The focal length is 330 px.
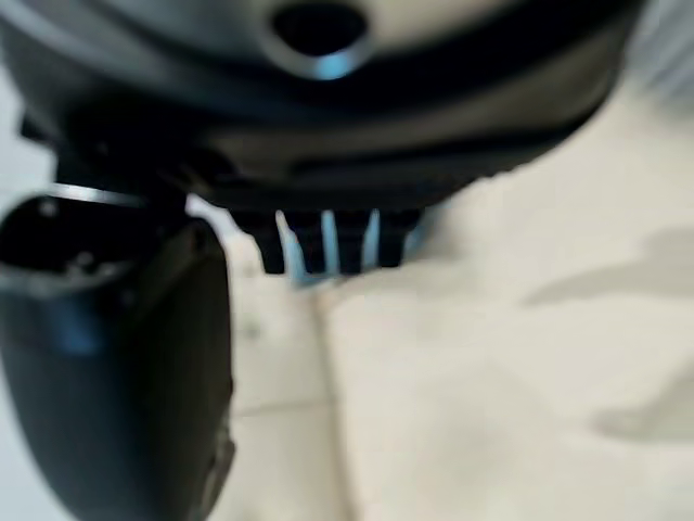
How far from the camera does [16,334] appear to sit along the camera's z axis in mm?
69

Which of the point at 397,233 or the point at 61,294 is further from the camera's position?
the point at 397,233

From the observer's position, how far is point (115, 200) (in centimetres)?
7.0

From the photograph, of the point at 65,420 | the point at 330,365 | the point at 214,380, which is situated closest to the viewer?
the point at 65,420

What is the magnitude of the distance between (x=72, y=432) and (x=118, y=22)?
93 mm

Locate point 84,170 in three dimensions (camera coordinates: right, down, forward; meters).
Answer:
(-0.053, -0.021, 0.067)

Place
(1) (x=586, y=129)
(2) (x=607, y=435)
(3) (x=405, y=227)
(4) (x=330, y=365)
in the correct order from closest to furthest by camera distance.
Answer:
(3) (x=405, y=227) → (2) (x=607, y=435) → (1) (x=586, y=129) → (4) (x=330, y=365)

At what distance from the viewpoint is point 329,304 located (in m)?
0.800

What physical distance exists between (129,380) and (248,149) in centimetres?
6.5

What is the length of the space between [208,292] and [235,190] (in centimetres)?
3.8

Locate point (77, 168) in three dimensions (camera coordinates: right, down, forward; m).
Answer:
(-0.054, -0.021, 0.067)

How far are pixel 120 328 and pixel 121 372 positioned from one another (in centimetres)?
1.4

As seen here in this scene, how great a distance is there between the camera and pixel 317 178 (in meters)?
0.068

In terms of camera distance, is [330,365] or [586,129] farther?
[330,365]

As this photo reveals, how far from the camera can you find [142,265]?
0.071 metres

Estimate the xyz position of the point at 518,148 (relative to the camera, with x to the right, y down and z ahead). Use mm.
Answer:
(33, -24, 62)

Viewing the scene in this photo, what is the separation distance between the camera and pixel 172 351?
9.0cm

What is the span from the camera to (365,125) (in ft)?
0.176

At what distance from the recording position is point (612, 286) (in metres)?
0.299

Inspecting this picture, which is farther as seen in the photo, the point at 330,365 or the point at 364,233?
the point at 330,365

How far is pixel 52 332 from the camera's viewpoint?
0.068 meters

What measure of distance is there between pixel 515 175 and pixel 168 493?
18.22 inches

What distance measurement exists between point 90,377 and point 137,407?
0.016 meters
